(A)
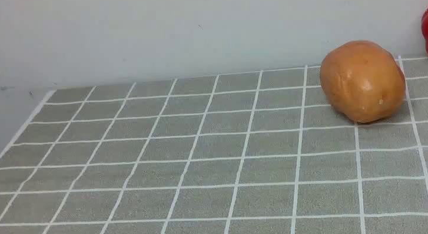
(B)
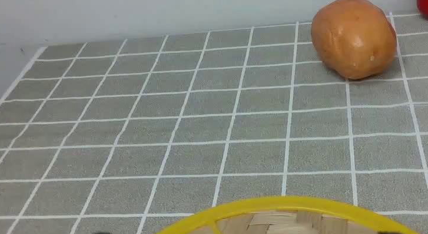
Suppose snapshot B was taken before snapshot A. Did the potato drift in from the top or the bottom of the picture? the top
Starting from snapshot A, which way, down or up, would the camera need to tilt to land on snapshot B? down
